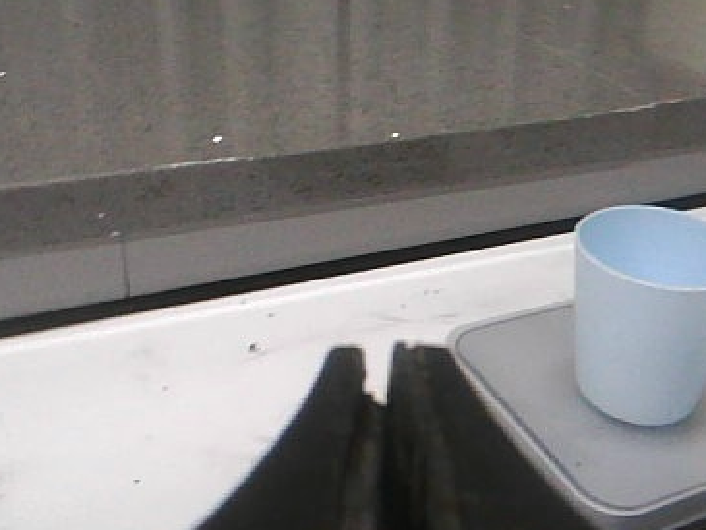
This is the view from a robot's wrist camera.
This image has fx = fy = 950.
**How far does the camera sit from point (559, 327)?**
About 51.3 centimeters

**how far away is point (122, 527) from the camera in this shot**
About 43.6 centimeters

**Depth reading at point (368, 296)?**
About 60.8 centimeters

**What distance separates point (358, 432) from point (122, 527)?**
About 36.2 centimeters

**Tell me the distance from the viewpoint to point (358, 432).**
About 10.2 centimeters

